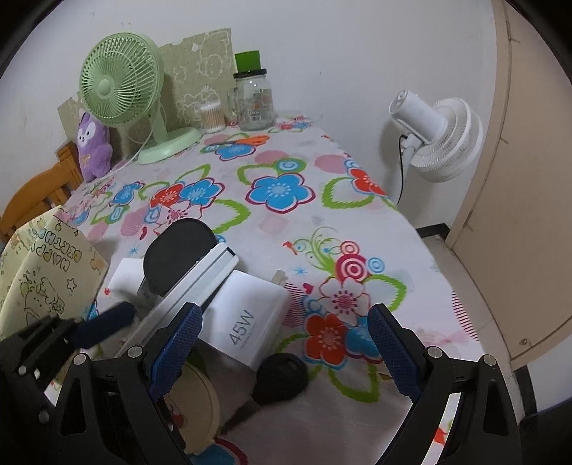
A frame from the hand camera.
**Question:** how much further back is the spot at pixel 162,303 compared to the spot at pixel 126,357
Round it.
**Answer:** about 5 centimeters

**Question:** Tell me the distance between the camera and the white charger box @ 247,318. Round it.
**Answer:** about 13 centimeters

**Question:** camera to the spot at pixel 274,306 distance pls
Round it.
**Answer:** about 14 centimeters

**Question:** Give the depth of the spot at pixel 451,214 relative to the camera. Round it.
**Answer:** about 99 centimeters

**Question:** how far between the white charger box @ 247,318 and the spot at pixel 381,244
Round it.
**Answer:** about 14 centimeters

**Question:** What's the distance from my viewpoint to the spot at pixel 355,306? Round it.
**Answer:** about 16 centimeters

